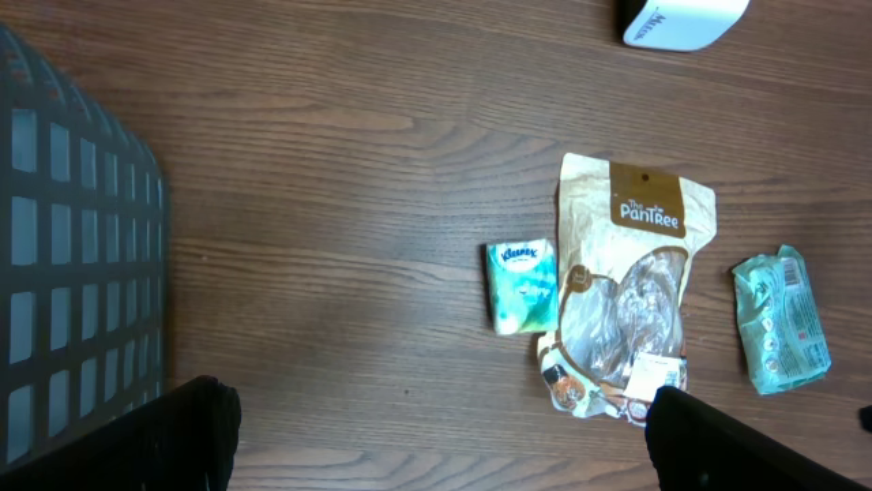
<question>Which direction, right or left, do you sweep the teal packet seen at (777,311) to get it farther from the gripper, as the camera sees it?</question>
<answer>Right</answer>
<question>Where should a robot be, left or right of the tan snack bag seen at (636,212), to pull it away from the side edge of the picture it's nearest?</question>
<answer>Left</answer>
